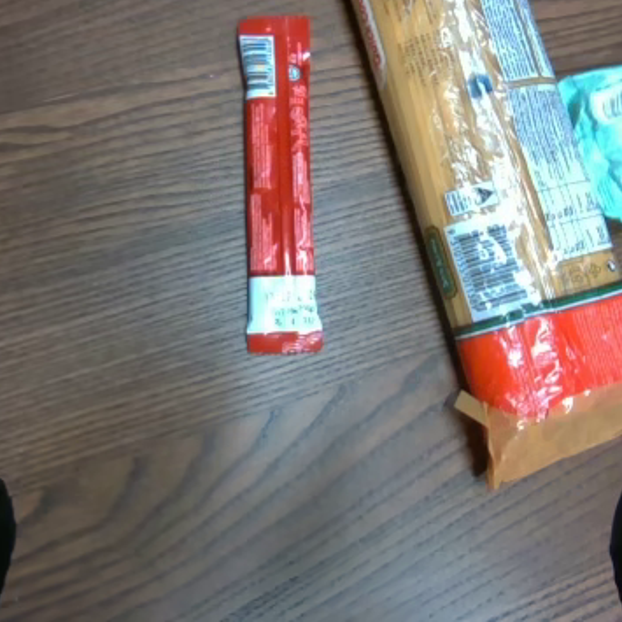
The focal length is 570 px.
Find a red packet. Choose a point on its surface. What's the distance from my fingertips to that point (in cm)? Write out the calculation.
Where the fingertips would meet: pixel (299, 509), depth: about 9.5 cm
Red packet: pixel (286, 326), depth: about 25.0 cm
Ahead = object depth - fingertip depth = 25.0 - 9.5 = 15.5 cm
Right of the fingertips: about -0.7 cm
Down from the fingertips: about -2.6 cm
Total distance = sqrt(ahead^2 + right^2 + down^2) = sqrt(15.5^2 + (-0.7)^2 + (-2.6)^2) = 15.7 cm
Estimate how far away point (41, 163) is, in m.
0.249
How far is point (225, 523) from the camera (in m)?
0.244
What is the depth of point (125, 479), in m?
0.239
